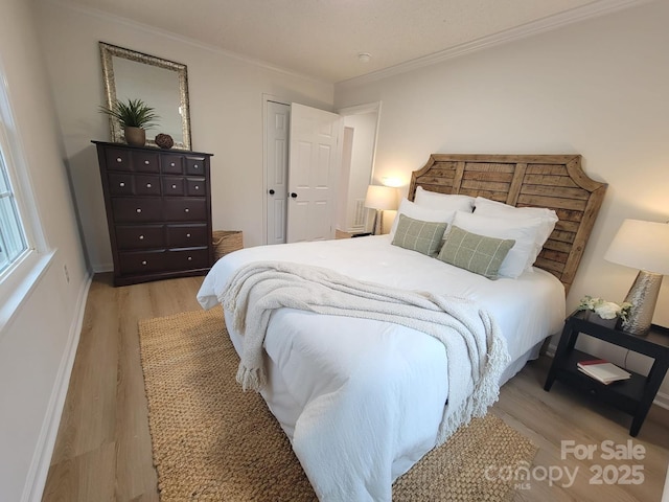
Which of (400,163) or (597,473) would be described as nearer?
(597,473)

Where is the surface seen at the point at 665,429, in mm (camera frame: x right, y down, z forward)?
(1888, 1017, 1575)

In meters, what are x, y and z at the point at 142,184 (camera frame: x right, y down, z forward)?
(-1.81, -0.63, 2.61)

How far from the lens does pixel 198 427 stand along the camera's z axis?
1353 mm

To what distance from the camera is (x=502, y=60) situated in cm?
232

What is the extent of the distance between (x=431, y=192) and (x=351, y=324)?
6.77 feet

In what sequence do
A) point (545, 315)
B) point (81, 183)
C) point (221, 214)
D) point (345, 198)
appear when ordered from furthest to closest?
point (345, 198), point (221, 214), point (81, 183), point (545, 315)

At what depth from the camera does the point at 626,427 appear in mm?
1563

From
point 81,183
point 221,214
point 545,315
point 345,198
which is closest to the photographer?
point 545,315

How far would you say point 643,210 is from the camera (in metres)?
1.75

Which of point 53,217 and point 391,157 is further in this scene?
point 391,157

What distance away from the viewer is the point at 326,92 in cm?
400

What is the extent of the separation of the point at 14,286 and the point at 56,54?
8.28 feet

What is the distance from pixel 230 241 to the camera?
3.34m

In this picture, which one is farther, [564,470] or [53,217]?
[53,217]

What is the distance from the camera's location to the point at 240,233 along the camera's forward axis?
3451mm

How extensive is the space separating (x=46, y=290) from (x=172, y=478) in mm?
1191

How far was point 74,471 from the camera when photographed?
1.13 m

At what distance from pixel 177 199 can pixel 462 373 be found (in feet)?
9.45

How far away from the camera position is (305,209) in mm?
4008

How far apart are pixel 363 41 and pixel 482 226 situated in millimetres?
2033

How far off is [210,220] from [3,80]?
1748 millimetres

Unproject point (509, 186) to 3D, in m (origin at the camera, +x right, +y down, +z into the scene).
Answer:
(1.47, -0.54, 2.32)
